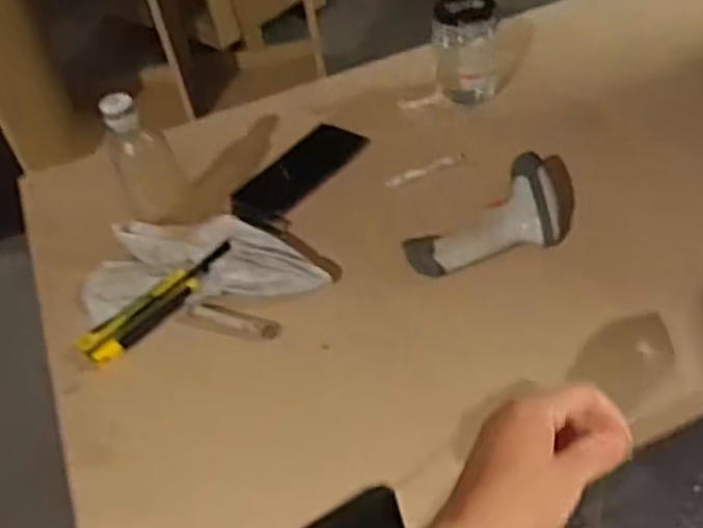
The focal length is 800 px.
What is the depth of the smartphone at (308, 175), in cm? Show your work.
Edge pixels: (241, 220), (351, 132)
Actual size across the view ≈ 16.2 cm
Size in pixels = √((351 − 241)² + (220 − 132)²) = 141 px
Distance from the camera = focal length × actual size ÷ size in pixels = 800 × 16.2 ÷ 141 = 91.9 cm
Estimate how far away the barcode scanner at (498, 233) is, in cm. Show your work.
Edge pixels: (417, 274), (564, 163)
Actual size across the view ≈ 18.2 cm
Size in pixels = √((564 − 417)² + (274 − 163)²) = 184 px
Distance from the camera = focal length × actual size ÷ size in pixels = 800 × 18.2 ÷ 184 = 79.1 cm
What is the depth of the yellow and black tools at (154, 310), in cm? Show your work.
Edge pixels: (80, 352), (231, 246)
Actual size across the view ≈ 17.9 cm
Size in pixels = √((231 − 80)² + (352 − 246)²) = 184 px
Distance from the camera = focal length × actual size ÷ size in pixels = 800 × 17.9 ÷ 184 = 77.8 cm
